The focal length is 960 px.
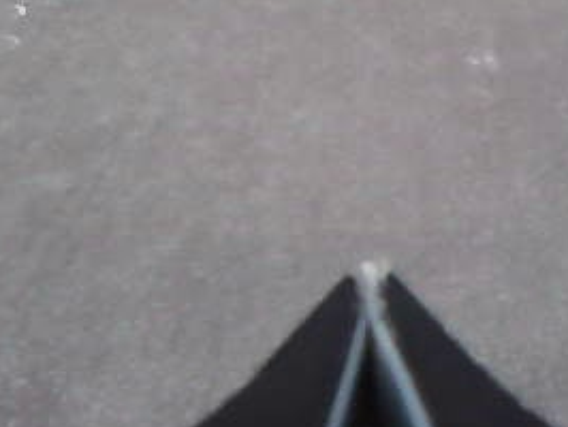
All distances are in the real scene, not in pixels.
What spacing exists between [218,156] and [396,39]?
4.39 inches

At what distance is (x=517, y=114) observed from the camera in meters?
0.37

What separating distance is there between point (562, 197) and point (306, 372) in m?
0.25

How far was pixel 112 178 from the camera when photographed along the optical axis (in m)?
0.34

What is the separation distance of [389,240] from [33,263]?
112 millimetres

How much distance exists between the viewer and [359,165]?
34.6cm

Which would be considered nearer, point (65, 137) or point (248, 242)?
point (248, 242)

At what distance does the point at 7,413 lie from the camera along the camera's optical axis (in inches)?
10.56

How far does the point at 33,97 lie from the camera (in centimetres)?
38.6

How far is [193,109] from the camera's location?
37.6 cm

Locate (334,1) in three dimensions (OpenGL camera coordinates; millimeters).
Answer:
(23, 100, -445)

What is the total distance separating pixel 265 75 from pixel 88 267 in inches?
4.87

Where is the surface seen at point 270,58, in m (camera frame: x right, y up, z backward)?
(-0.006, 0.066, -0.405)

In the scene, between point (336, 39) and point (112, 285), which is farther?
point (336, 39)

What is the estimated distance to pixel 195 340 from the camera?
28.5cm

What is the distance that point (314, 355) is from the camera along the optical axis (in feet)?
0.34

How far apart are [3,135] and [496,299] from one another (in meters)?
0.19

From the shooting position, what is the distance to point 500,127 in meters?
0.36

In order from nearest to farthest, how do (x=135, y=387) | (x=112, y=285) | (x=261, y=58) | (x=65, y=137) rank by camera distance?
(x=135, y=387), (x=112, y=285), (x=65, y=137), (x=261, y=58)

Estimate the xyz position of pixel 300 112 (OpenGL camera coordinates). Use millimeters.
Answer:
(6, 40, -374)

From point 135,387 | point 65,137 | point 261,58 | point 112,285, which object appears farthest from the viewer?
point 261,58

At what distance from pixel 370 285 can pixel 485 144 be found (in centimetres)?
24.4

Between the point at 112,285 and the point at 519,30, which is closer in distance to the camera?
the point at 112,285
